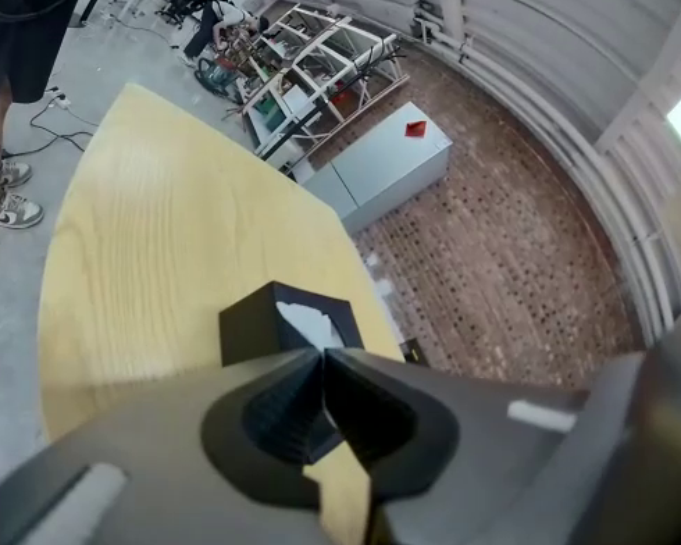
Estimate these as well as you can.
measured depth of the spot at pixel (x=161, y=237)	14 cm
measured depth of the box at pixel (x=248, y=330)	15 cm
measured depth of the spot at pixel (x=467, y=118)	167 cm
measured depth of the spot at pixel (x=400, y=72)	176 cm
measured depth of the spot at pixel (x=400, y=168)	141 cm
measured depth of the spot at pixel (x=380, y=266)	207 cm
